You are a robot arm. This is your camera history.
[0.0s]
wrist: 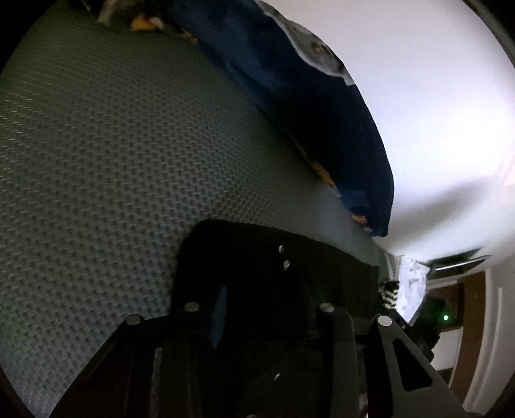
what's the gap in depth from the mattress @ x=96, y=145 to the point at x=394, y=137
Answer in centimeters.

Something like 21.8 cm.

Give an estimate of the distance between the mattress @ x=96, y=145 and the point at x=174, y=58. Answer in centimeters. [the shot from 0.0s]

It's about 11.8 cm.

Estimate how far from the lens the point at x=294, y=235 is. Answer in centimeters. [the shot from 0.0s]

Maybe 20.9 cm.

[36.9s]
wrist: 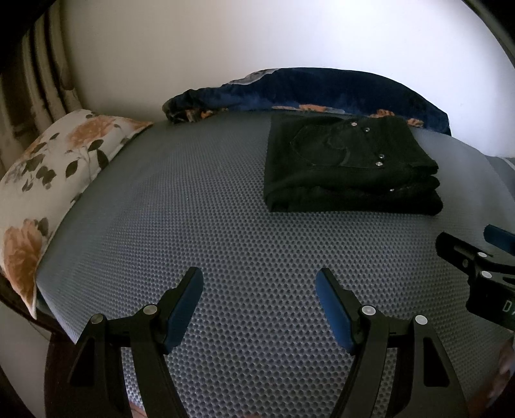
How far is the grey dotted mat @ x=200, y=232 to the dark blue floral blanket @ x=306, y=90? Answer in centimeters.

roughly 39.3 cm

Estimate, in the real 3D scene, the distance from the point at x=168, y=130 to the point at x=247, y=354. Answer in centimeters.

53.6 cm

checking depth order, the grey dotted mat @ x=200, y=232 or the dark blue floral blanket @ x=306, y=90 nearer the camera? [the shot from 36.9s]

Looks like the grey dotted mat.

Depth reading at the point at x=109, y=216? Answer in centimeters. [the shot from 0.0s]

The point at x=109, y=216 sits about 8.9 cm away.

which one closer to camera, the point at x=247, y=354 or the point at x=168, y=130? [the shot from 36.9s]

Closer: the point at x=247, y=354

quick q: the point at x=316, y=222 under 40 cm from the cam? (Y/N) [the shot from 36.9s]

Y

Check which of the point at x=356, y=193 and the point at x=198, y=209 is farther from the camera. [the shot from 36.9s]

The point at x=198, y=209, by depth.

